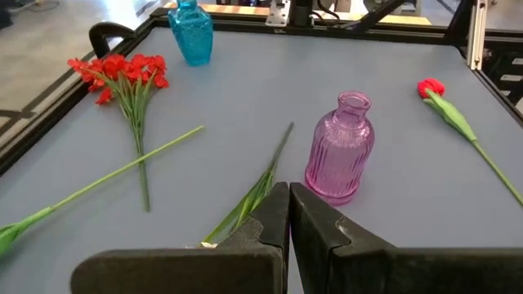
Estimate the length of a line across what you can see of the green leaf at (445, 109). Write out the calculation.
Actual size ≈ 10.9 cm
Edges: (426, 90), (476, 139)
Size in the image = √((476 - 426)² + (139 - 90)²) = 70 px
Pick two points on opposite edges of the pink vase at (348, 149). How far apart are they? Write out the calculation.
Actual size ≈ 5.7 cm
Edges: (314, 137), (368, 156)
Size in the image = √((368 - 314)² + (156 - 137)²) = 57 px
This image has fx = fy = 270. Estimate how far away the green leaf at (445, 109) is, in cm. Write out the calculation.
Depth = focal length · actual size / size in the image = 270 · 10.9 / 70 = 42.0 cm
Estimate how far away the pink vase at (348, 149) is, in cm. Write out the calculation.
Depth = focal length · actual size / size in the image = 270 · 5.7 / 57 = 27.0 cm
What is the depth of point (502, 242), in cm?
28.6
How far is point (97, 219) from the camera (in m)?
0.294
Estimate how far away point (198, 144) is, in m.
0.381
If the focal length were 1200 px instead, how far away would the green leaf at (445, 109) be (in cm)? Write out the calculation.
Depth = focal length · actual size / size in the image = 1200 · 10.9 / 70 = 186.9 cm
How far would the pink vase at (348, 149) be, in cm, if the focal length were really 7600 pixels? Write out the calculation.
Depth = focal length · actual size / size in the image = 7600 · 5.7 / 57 = 760.0 cm
